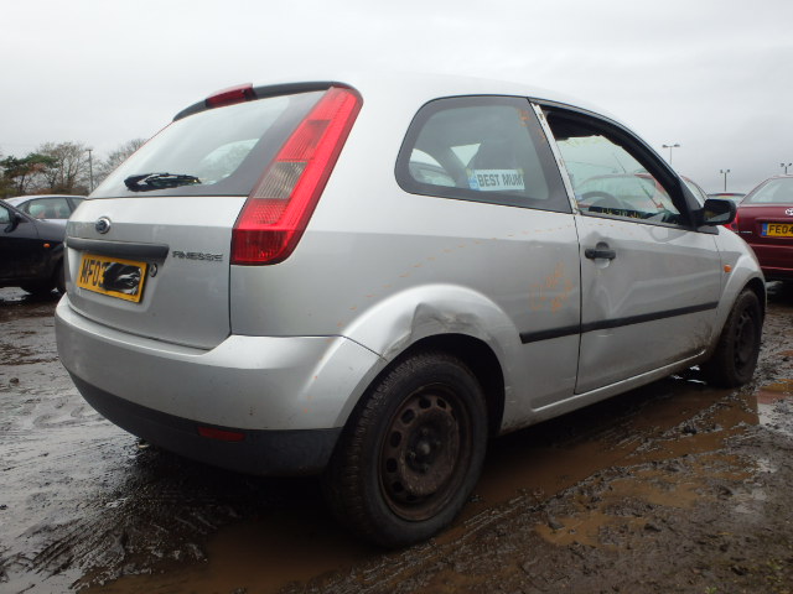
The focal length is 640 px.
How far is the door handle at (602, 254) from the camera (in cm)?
239.0
